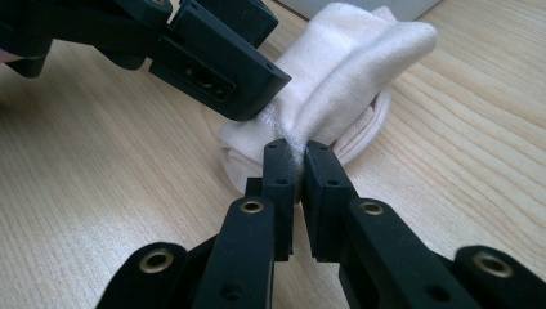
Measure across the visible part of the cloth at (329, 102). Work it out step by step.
Actual size ≈ 4.6 cm
Edge pixels: (277, 60), (372, 138)
Size in the image = √((372 − 277)² + (138 − 60)²) = 123 px
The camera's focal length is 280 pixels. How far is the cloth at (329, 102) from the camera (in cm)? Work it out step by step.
Distance = focal length × actual size / size in the image = 280 × 4.6 / 123 = 10.5 cm
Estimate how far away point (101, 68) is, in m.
0.156
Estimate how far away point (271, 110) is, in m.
0.095
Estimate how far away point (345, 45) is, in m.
0.099
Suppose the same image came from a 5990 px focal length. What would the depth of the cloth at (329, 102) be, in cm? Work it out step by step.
Distance = focal length × actual size / size in the image = 5990 × 4.6 / 123 = 224.0 cm
